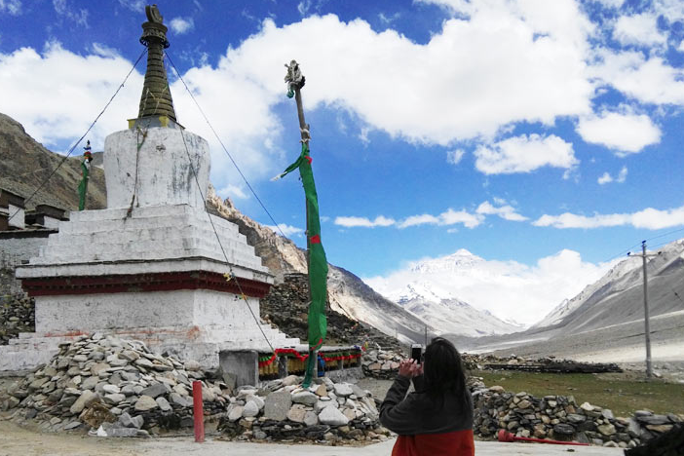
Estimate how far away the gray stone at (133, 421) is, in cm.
1028.9
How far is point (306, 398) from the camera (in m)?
10.148
